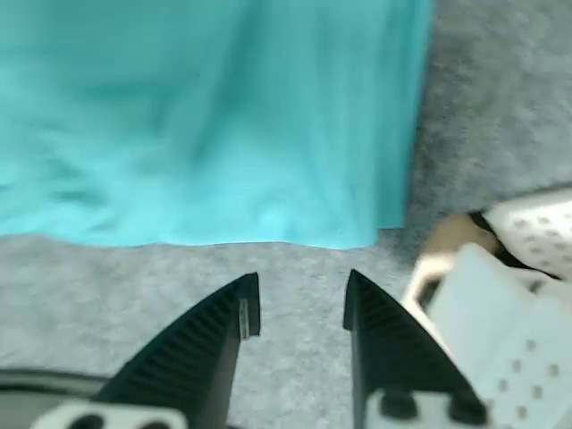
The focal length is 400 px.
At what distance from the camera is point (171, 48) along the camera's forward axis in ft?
0.525

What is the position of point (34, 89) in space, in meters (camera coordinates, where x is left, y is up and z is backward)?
(0.101, 0.051, -0.164)

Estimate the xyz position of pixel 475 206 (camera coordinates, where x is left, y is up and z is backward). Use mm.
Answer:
(-89, 4, -189)

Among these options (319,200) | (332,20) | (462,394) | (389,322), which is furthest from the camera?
(319,200)

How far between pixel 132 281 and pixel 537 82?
0.206 meters

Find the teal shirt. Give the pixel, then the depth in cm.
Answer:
[206,116], 17.1 cm

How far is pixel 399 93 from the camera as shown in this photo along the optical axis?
0.561 feet

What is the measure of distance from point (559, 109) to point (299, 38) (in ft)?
0.381

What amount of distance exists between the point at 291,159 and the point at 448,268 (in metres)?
0.100

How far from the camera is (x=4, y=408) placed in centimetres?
22.4

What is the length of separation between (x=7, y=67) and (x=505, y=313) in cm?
21.5

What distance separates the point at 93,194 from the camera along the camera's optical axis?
0.183 meters

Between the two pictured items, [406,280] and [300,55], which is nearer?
[300,55]

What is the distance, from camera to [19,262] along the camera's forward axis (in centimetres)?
19.5

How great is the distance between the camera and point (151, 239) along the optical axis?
0.193 metres

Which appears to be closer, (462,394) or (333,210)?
(462,394)

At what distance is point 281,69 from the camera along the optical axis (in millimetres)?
165

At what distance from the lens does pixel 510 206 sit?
0.183m
